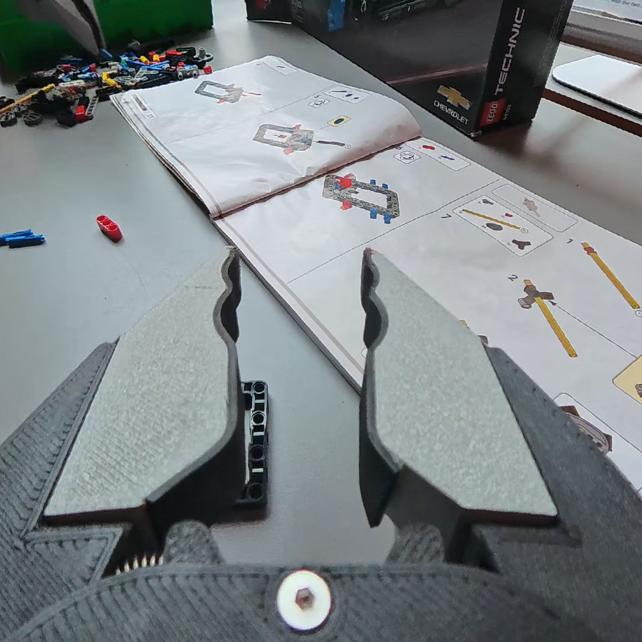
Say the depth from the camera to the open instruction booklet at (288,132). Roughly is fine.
37 cm
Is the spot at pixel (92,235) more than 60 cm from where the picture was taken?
no
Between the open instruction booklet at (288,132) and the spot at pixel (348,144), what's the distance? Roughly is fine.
6 cm
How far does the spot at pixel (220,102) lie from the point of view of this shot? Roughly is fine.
43 cm
